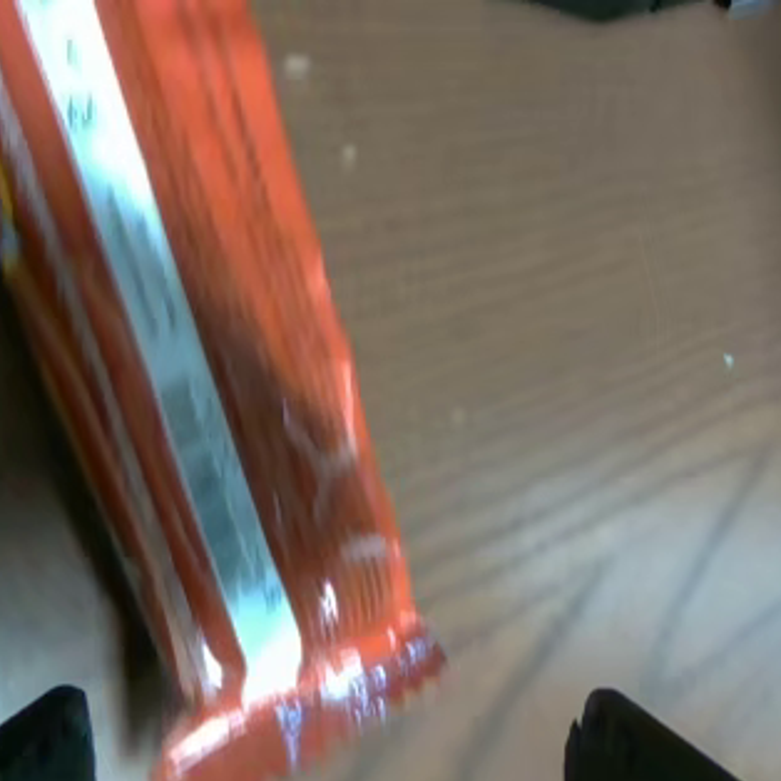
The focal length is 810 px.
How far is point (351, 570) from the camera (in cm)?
12.5
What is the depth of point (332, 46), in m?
0.15
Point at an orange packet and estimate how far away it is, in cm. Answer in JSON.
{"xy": [108, 100], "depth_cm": 9.8}
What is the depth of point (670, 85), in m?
0.23
